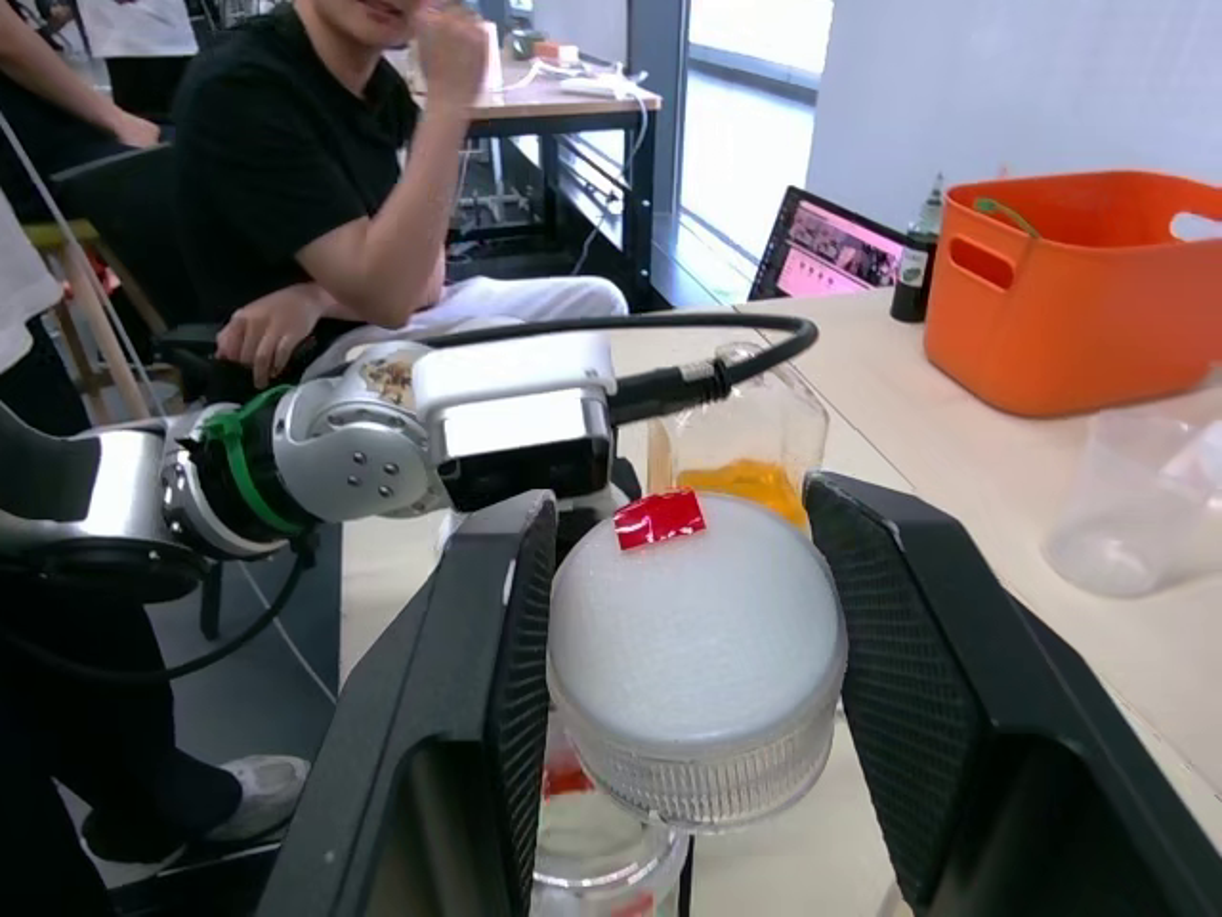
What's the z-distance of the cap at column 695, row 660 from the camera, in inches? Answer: Close to 3.2 inches.
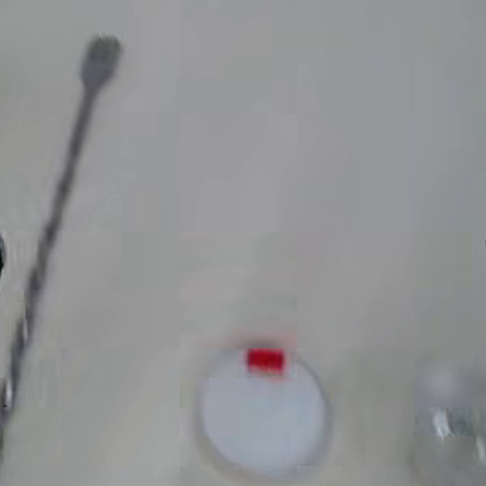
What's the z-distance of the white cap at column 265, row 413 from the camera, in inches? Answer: Close to 8.4 inches.
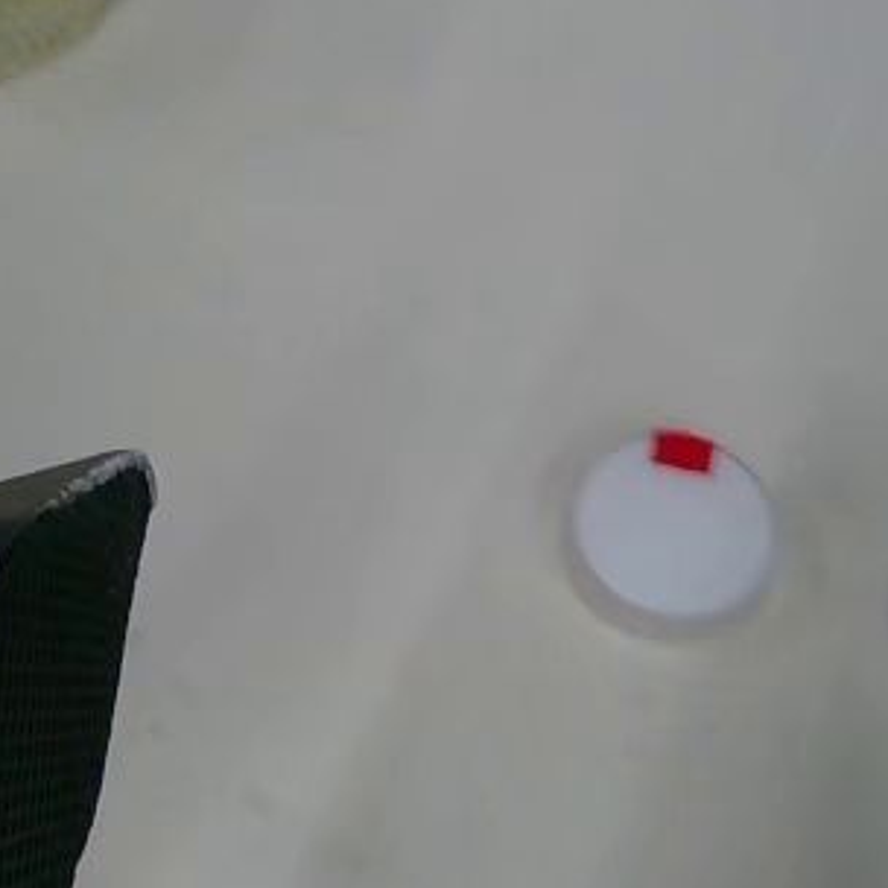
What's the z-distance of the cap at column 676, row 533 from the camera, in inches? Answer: Close to 8.2 inches.
